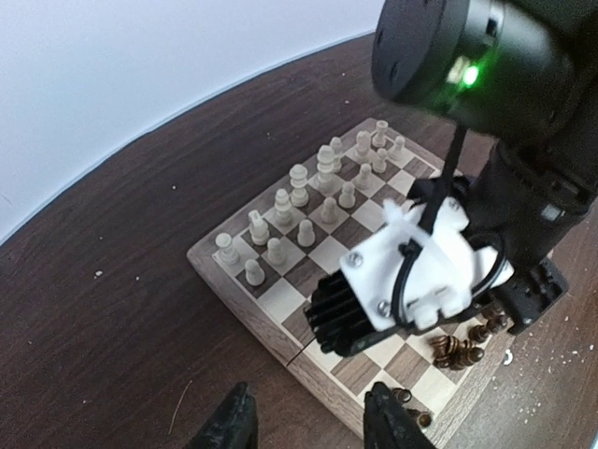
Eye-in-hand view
- Does the spot at pixel 552,121 lie farther from the camera than the spot at pixel 472,276?
- no
- Length of the straight line joining the spot at pixel 144,391 and the spot at pixel 514,265?
- I'd say 12.0 inches.
- Which lies at a shorter distance from the camera: the spot at pixel 514,265 or the spot at pixel 484,69?
- The spot at pixel 484,69 is closer.
- Is it the case that the spot at pixel 163,207 lies farther from the camera than the spot at pixel 144,391?
- yes
- Say the depth of the spot at pixel 52,234.
- Estimated at 12.9 inches.
- What's the distance between the spot at pixel 484,69 and the spot at pixel 163,207?
- Best guess: 14.0 inches.
